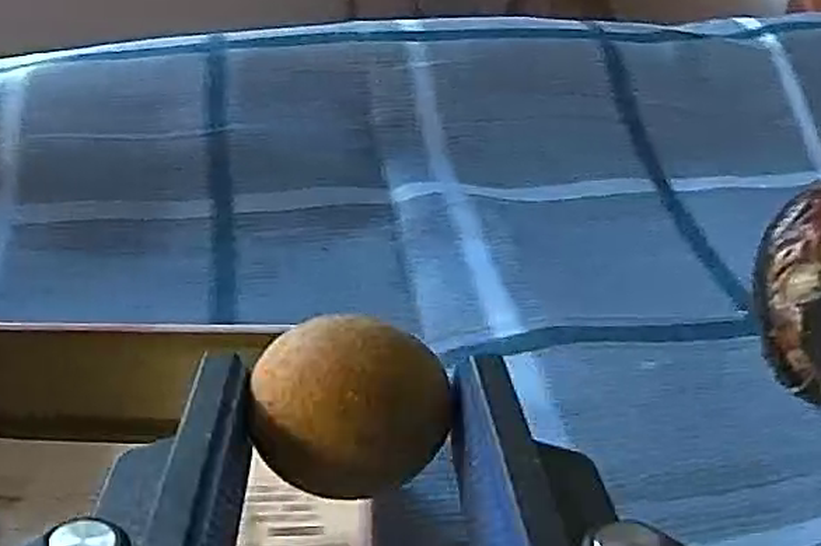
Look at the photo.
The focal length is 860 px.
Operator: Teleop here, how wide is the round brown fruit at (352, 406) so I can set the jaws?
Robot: 2.7 cm
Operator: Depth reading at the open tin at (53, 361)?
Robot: 24.7 cm
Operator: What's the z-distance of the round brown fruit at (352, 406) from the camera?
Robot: 10.5 cm
